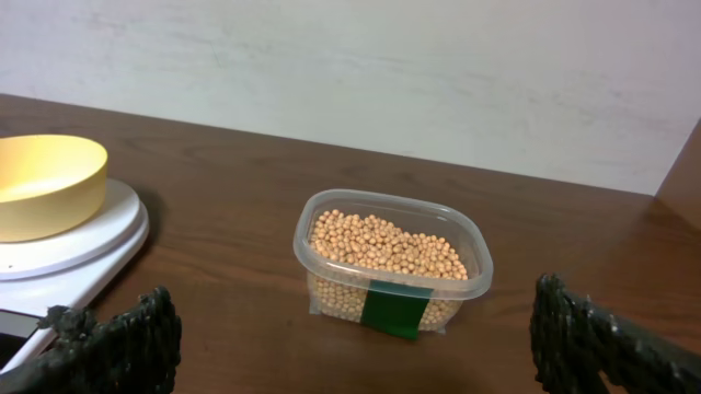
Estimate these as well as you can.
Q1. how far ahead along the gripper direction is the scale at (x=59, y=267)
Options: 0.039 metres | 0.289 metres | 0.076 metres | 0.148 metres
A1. 0.148 metres

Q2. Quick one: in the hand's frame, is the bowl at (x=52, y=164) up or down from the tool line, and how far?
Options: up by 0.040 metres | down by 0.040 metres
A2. down by 0.040 metres

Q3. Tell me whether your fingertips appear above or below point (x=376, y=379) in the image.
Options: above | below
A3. above

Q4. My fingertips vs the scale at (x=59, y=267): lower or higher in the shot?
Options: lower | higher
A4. lower

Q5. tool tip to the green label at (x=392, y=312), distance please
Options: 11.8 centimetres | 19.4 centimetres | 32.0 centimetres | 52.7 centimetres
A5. 19.4 centimetres

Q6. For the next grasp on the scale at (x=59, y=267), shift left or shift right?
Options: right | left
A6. left

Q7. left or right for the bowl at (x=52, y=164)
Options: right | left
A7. left

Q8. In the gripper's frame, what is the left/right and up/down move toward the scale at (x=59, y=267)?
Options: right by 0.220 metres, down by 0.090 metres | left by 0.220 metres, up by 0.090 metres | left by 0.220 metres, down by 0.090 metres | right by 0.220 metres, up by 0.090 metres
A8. left by 0.220 metres, down by 0.090 metres

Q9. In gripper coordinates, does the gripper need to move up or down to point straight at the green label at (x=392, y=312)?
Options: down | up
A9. down

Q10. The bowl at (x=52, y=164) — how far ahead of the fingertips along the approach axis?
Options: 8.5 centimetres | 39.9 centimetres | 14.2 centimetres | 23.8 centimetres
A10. 23.8 centimetres

